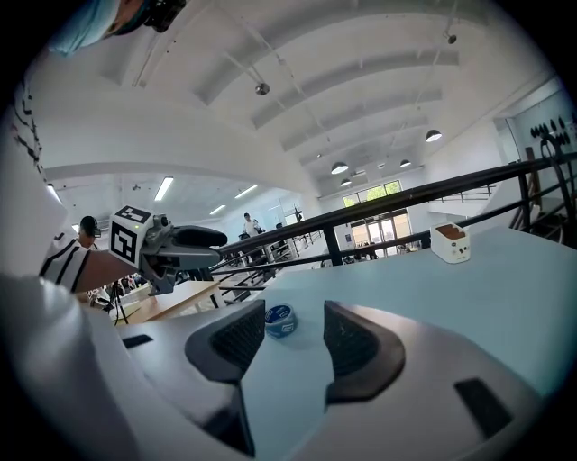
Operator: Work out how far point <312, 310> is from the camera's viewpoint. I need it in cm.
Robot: About 38.3 centimeters
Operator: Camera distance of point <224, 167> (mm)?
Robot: About 2171 millimeters
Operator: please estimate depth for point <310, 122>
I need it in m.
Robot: About 3.407 meters
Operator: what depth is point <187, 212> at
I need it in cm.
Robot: About 466.8 centimeters
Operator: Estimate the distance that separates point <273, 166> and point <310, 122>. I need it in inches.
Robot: About 70.6 inches
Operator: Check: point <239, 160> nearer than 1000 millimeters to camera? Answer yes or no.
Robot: No
